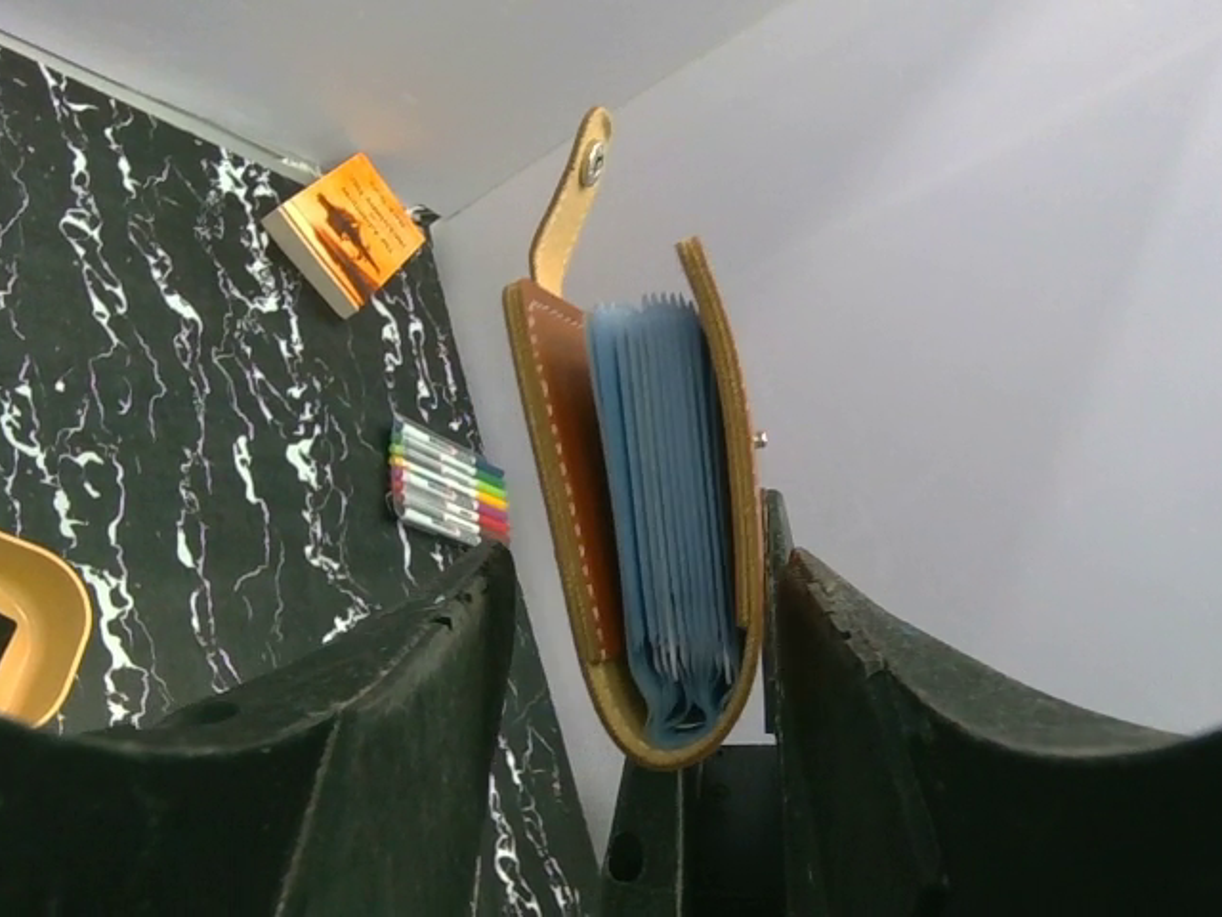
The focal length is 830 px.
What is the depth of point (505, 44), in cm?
74.6
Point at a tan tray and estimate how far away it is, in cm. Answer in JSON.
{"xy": [4, 572], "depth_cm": 41.7}
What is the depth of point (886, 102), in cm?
73.2
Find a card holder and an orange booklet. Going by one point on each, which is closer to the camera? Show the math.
Card holder: pixel (718, 568), depth ≈ 11.6 cm
Orange booklet: pixel (346, 234), depth ≈ 76.7 cm
Comparison: 11.6 < 76.7
Answer: card holder
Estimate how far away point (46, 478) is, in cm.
47.1
